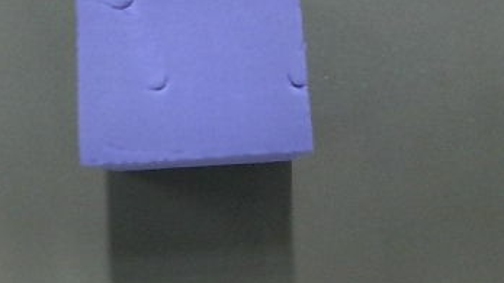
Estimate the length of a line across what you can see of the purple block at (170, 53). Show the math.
Actual size ≈ 6.0 cm
Endpoints: (78, 59), (303, 45)
Apparent size = sqrt((303 - 78)^2 + (59 - 45)^2) = 225 px
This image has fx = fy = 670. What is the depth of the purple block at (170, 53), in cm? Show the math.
Depth = focal length * actual size / apparent size = 670 * 6.0 / 225 = 17.9 cm
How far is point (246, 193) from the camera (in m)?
0.23
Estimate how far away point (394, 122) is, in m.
0.23
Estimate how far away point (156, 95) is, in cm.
17.7
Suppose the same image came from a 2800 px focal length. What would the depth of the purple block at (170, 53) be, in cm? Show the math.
Depth = focal length * actual size / apparent size = 2800 * 6.0 / 225 = 74.7 cm
